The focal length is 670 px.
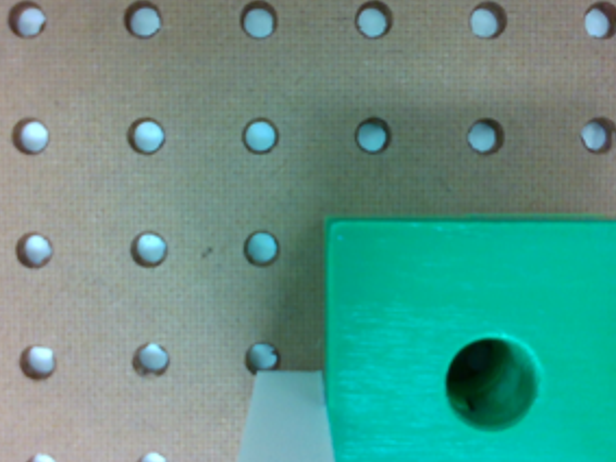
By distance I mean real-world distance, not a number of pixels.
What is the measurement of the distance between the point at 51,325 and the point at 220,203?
0.045 metres

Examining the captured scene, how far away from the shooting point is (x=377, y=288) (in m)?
0.074

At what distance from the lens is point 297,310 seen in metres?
0.146

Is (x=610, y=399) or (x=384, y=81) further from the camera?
(x=384, y=81)

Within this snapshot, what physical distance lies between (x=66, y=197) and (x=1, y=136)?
0.73 inches

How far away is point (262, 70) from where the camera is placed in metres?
0.142

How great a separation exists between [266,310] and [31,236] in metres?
0.053

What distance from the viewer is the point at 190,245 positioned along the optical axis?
14.5 centimetres

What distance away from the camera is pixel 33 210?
144 mm

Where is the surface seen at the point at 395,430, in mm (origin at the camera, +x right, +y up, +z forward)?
(8, -19, 64)

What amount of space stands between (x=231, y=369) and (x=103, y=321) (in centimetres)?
3.0

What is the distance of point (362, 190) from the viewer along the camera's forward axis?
0.144m

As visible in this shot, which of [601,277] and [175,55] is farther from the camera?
[175,55]

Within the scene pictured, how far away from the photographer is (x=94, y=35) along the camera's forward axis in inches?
5.56

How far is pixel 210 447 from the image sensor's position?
0.148 metres

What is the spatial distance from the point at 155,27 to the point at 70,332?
6.8 cm

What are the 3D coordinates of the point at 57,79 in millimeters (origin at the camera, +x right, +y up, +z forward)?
(-53, 32, 142)

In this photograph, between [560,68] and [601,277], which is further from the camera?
[560,68]

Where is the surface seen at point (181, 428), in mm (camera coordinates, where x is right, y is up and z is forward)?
(-28, -43, 148)

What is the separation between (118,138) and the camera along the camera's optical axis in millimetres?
143

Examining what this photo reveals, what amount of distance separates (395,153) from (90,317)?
0.075m
